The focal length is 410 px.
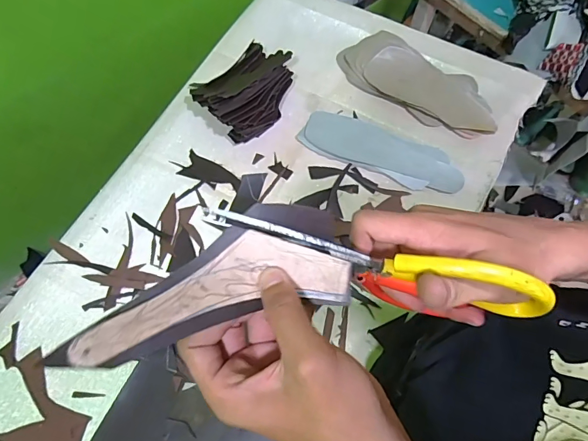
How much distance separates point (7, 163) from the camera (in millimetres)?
1037

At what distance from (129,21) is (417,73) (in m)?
0.73

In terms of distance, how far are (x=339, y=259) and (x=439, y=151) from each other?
1.900 ft

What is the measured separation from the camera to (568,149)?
1.04 m

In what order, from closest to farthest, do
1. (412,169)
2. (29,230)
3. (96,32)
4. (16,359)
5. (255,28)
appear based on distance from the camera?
(16,359) → (412,169) → (255,28) → (96,32) → (29,230)

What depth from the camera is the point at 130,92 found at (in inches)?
45.39

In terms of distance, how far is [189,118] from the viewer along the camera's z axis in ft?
2.54

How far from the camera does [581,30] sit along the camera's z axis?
0.92m

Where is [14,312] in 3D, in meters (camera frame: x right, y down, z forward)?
(-0.427, 0.141, 0.632)

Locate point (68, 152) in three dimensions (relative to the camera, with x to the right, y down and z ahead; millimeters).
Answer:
(-609, -184, 1115)

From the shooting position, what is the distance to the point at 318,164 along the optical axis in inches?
29.37

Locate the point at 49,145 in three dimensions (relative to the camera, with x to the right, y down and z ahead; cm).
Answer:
(-63.9, -19.7, 107.9)

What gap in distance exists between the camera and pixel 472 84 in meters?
0.79

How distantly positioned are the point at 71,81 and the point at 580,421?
1.19 m

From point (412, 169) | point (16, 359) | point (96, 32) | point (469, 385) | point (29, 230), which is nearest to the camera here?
point (469, 385)

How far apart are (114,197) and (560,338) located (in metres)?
0.67

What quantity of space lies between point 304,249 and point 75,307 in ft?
1.74

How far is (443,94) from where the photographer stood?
77.7cm

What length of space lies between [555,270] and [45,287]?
680 mm

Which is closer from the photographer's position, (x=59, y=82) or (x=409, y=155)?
(x=409, y=155)

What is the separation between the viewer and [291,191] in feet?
2.37

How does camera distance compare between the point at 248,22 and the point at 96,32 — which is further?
the point at 96,32

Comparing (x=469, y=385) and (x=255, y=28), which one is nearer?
(x=469, y=385)
